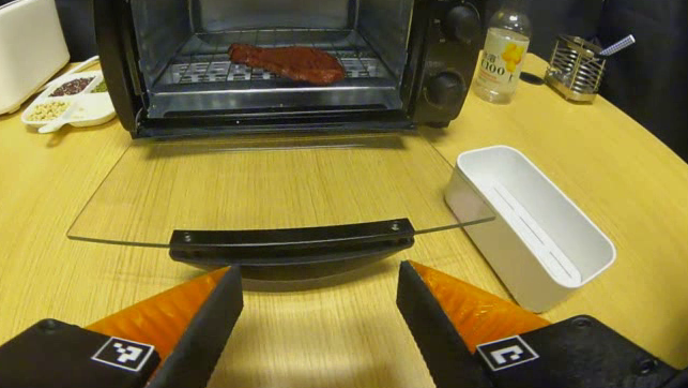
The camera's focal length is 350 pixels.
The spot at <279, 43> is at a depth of 40.4 centimetres.
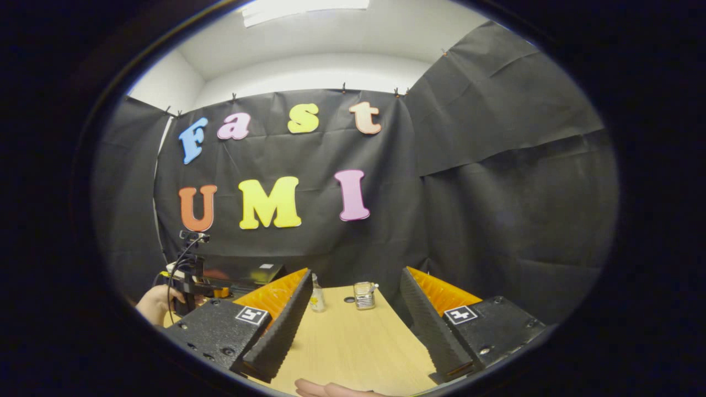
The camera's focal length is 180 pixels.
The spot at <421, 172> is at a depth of 104.2 centimetres.
